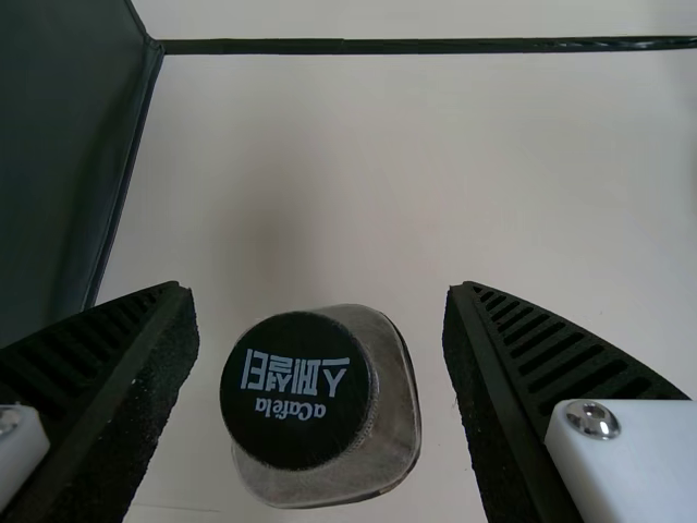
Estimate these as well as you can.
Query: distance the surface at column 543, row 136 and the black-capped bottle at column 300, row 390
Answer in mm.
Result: 287 millimetres.
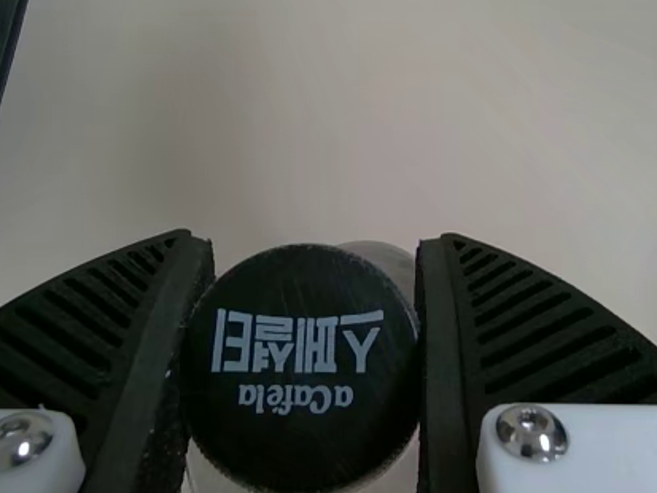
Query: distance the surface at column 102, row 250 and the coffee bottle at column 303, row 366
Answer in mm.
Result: 256 millimetres.
